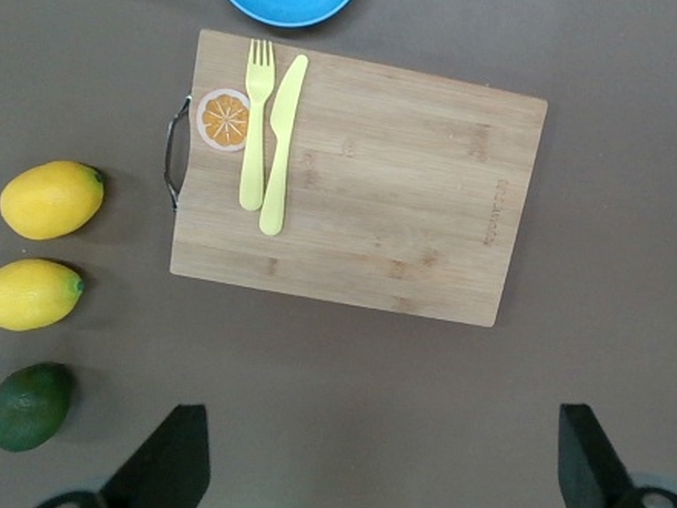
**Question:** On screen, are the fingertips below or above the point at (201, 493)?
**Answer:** In the image, the fingertips are above the point at (201, 493).

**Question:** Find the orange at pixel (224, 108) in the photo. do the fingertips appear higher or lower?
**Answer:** The fingertips are lower in the photo.

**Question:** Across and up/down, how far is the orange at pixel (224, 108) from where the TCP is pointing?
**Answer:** 17.4 cm to the left and 10.6 cm up to line up with the orange at pixel (224, 108).

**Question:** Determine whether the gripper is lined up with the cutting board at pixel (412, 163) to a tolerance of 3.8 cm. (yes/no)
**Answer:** no

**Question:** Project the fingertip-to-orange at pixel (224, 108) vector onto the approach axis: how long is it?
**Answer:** Around 39.8 cm to go.

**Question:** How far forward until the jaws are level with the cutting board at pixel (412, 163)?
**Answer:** That'd be 42.0 cm.

